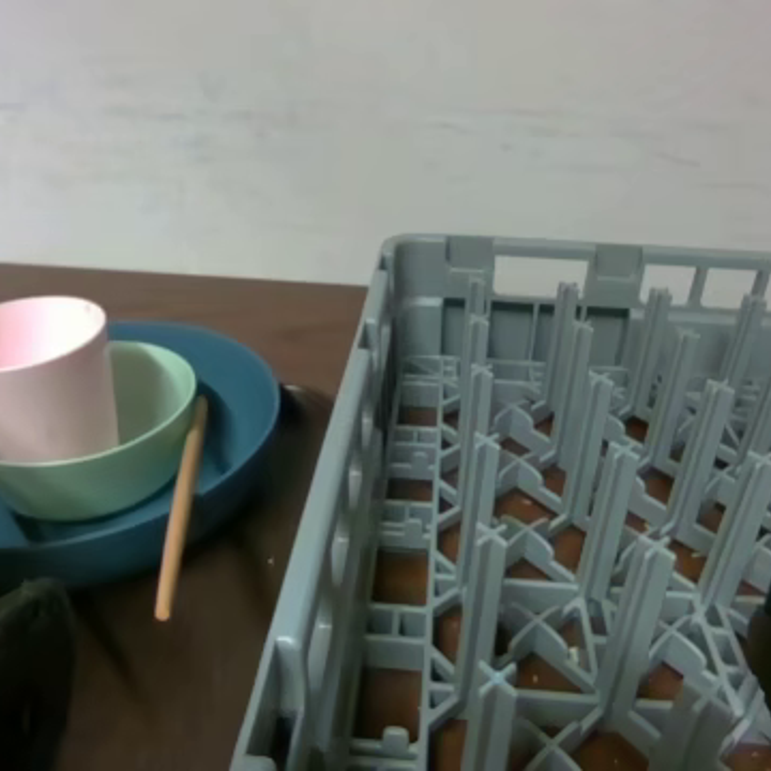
Using the camera's axis convention (x right, y down, z forward), give the vector in cm that goes from the gripper's fingertips to the pink cup.
Answer: (-16.8, -2.8, 20.9)
